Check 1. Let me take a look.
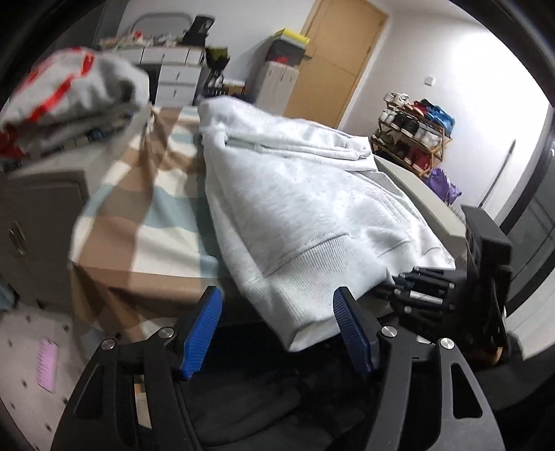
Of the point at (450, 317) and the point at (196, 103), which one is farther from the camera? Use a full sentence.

Seen from the camera, of the point at (196, 103) and the point at (450, 317) the further one is the point at (196, 103).

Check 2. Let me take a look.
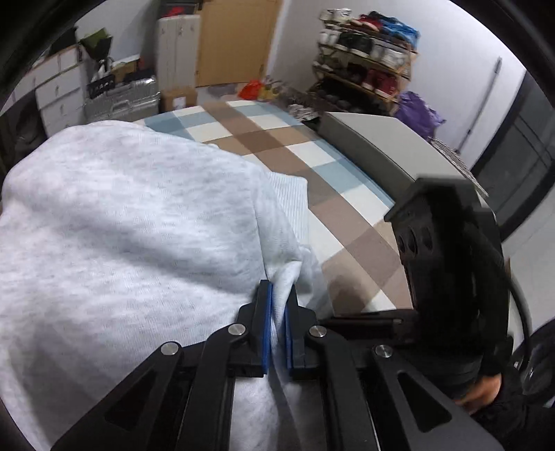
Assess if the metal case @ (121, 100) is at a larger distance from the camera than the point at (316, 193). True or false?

true

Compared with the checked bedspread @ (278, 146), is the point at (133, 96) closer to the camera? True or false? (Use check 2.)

false

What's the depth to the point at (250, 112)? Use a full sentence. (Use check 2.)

The camera depth at the point at (250, 112) is 33.3 cm.

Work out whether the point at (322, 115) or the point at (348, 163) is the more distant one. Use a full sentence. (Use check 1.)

Between the point at (322, 115) and the point at (348, 163), the greater distance from the camera belongs to the point at (322, 115).

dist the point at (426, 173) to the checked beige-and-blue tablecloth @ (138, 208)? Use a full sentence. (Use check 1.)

distance from the point at (426, 173) to the checked beige-and-blue tablecloth @ (138, 208) is roughly 160.6 cm

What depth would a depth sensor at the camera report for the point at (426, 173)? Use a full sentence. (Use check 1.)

Measured from the camera, the point at (426, 173) is 119.6 cm away.

